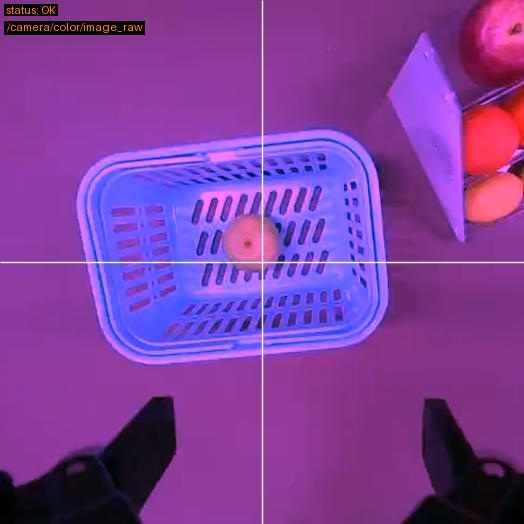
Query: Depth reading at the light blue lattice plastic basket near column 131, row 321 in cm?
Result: 49.6
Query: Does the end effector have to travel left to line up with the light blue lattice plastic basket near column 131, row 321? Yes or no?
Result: yes
